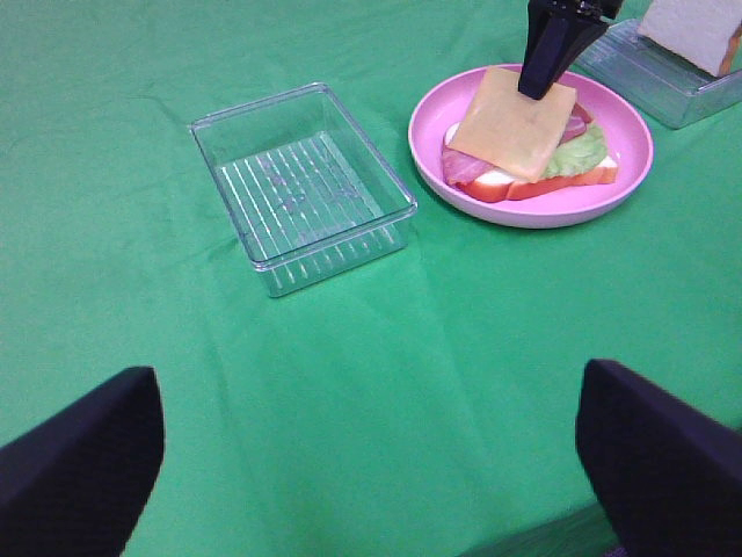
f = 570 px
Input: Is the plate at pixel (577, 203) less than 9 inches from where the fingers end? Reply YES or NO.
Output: NO.
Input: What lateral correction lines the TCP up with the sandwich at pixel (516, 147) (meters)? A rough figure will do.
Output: About 0.13 meters right.
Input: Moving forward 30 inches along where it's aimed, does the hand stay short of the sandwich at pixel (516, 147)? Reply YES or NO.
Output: NO.
